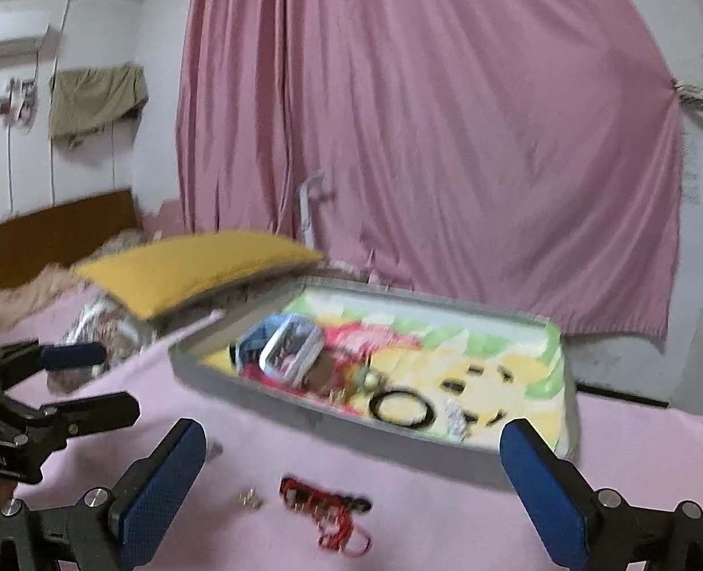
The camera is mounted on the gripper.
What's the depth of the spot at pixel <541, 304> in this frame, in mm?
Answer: 1196 millimetres
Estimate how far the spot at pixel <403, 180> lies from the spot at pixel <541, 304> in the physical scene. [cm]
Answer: 71.7 centimetres
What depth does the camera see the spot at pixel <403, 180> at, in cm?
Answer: 134.8 centimetres
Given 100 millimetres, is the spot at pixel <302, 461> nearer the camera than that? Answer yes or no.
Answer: No
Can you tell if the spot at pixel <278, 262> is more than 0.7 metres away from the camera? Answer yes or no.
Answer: Yes
